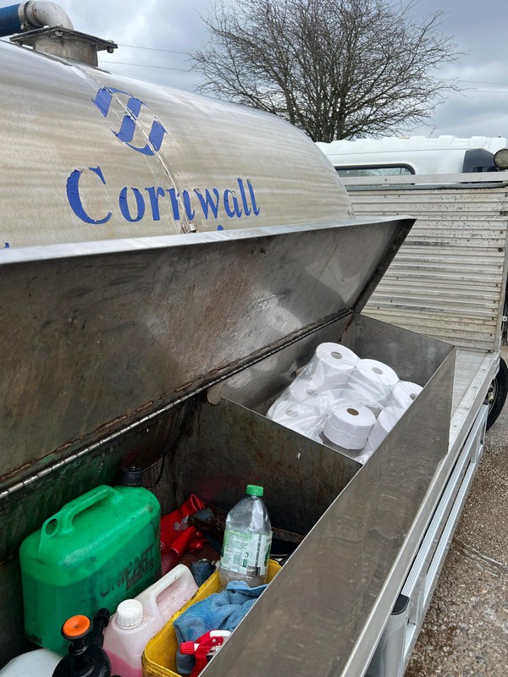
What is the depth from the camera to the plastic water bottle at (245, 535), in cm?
151.1
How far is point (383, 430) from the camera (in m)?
2.062
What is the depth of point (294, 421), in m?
2.182
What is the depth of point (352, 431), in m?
2.045
